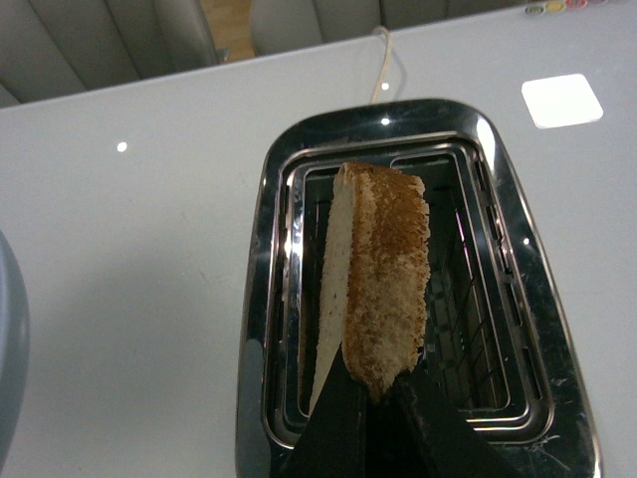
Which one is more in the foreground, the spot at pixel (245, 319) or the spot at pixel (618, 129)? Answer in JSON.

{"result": "spot at pixel (245, 319)"}

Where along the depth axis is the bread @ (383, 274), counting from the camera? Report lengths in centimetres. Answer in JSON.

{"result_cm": 8.4}

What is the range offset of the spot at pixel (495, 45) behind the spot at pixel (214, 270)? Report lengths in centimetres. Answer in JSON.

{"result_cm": 10.6}

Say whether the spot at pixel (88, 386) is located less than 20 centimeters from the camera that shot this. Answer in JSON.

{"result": false}

